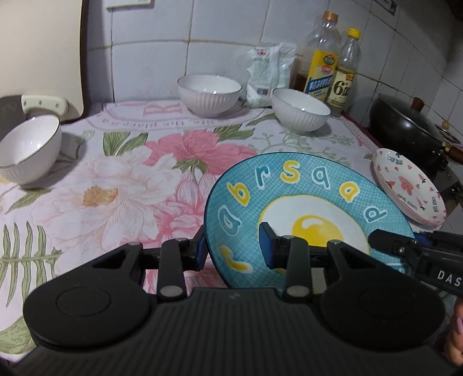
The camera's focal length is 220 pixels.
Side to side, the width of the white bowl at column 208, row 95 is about 4.0 inches.
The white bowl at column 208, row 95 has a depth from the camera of 12.8 inches.
